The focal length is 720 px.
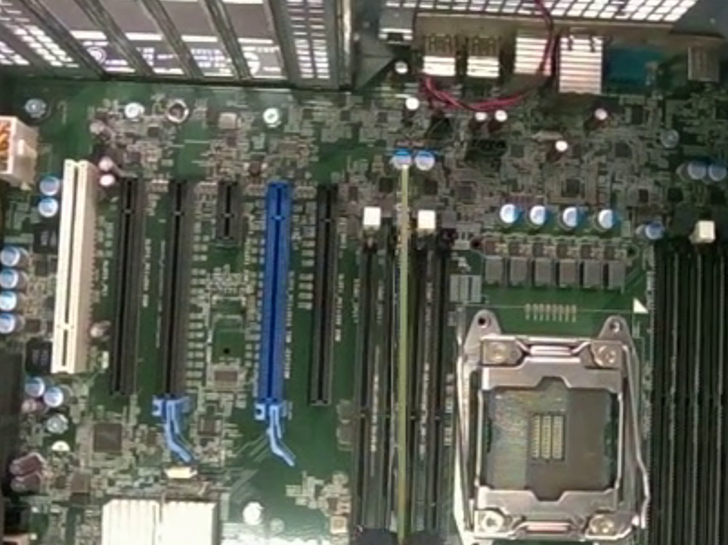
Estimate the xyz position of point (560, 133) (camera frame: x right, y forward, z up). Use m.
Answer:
(0.083, 0.302, 0.059)

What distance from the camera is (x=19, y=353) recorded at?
0.936 ft

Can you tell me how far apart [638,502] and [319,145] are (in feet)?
0.651

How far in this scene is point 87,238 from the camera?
11.34 inches

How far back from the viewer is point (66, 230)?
28.3cm

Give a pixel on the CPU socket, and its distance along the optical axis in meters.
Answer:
[547, 444], 0.291 meters

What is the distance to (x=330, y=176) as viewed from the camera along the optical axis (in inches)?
11.81

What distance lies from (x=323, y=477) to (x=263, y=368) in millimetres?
51

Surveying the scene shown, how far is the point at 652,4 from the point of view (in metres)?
0.254

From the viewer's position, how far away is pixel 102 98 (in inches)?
11.81

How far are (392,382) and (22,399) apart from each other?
15.0cm

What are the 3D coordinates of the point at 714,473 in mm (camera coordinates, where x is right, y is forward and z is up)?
(146, 293, -84)

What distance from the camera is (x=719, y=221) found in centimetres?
29.9

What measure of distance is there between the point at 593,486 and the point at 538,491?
2.3 cm

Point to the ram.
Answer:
[402, 352]

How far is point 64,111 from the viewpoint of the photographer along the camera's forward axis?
29.9cm
